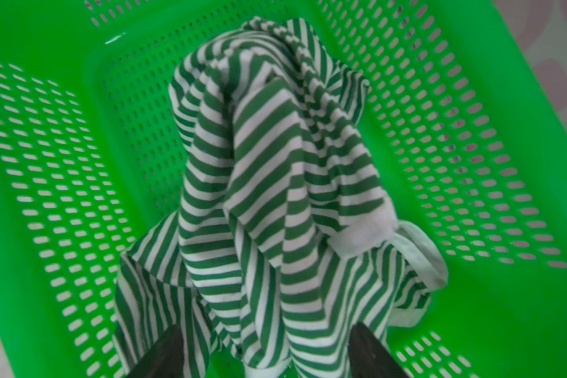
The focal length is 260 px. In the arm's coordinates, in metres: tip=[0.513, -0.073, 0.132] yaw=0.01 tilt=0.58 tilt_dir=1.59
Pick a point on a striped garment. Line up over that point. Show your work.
Striped garment: at (277, 199)
Going straight down, the gripper lands at: (261, 301)
Offset right in the image ~ 0.007 m
Offset up in the image ~ 0.048 m
Image right, in the arm's axes = (cos(yaw), sin(yaw)) = (cos(0.01), sin(0.01)) = (1.000, 0.010)
Image up, in the arm's axes = (-sin(yaw), cos(yaw)) = (-0.010, 1.000)
Move = offset right * image right + offset up * image up = 0.007 * (1.000, 0.010) + 0.048 * (-0.010, 1.000) = (0.007, 0.048) m
New position = tip + move = (0.513, -0.073) + (0.007, 0.048) = (0.520, -0.025) m
Distance to move = sqrt(0.007**2 + 0.048**2) = 0.049 m
Already lined up (within 0.02 m)? 0.049 >= 0.02, so no
